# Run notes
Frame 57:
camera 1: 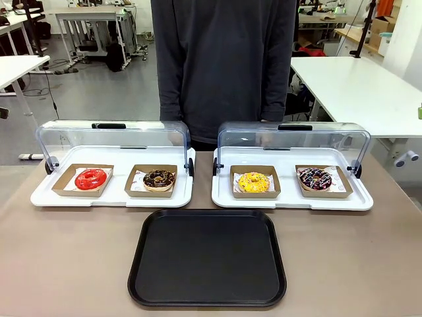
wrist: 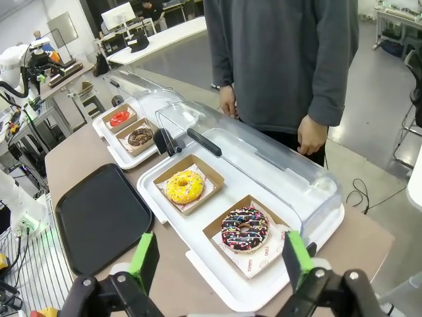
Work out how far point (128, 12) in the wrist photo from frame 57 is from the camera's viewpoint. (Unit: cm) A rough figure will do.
It's about 305 cm away.
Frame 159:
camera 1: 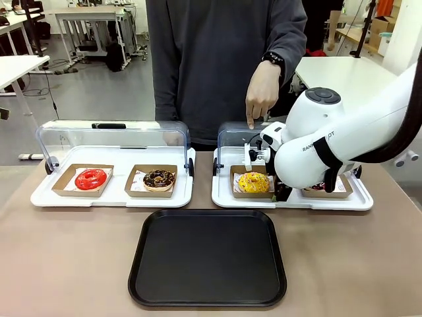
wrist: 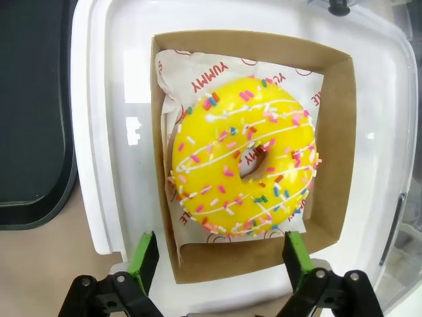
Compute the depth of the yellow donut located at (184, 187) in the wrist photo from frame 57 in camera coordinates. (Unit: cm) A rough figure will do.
The yellow donut located at (184, 187) in the wrist photo from frame 57 sits about 55 cm away.
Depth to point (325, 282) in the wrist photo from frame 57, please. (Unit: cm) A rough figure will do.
Looks like 9 cm.
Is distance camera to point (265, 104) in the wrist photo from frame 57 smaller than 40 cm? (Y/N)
N
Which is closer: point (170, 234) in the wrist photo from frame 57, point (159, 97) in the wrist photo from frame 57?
That's point (170, 234) in the wrist photo from frame 57.
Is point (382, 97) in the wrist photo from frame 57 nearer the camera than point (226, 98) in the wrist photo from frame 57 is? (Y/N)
N
